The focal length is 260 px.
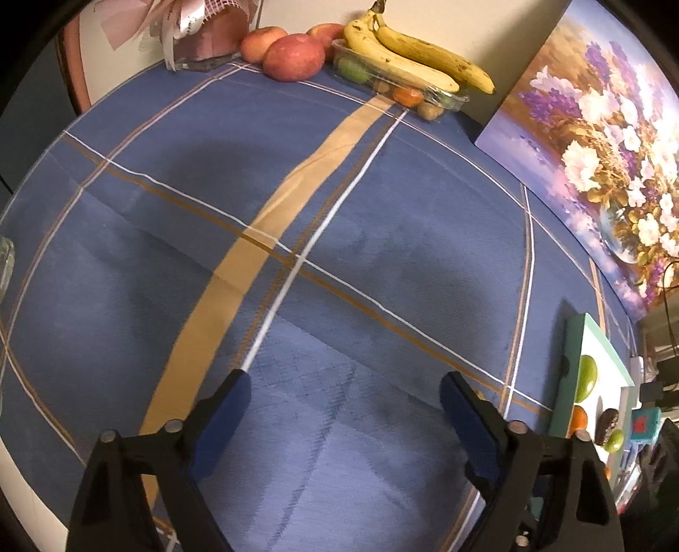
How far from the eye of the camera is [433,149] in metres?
0.245

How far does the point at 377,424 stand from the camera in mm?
147

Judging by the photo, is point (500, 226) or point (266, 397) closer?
point (266, 397)

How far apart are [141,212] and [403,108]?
0.320 metres

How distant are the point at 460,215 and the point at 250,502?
0.281 metres

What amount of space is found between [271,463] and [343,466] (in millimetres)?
43

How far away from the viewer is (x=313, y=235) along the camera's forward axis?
174mm

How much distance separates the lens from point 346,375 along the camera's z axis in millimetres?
152

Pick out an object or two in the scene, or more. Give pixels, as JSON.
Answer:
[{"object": "flower painting", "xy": [603, 149]}]

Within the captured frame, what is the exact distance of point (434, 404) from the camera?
16.0 cm

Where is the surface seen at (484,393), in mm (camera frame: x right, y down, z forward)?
(110, 75, 172)

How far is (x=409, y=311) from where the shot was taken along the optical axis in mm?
176

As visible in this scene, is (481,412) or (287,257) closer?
(481,412)

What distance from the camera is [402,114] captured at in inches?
10.19

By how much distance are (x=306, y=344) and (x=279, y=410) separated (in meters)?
0.042

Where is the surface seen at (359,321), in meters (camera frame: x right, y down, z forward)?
(0.010, 0.015, 0.164)

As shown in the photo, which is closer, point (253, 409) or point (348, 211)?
point (253, 409)

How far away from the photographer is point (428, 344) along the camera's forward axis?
0.564 ft
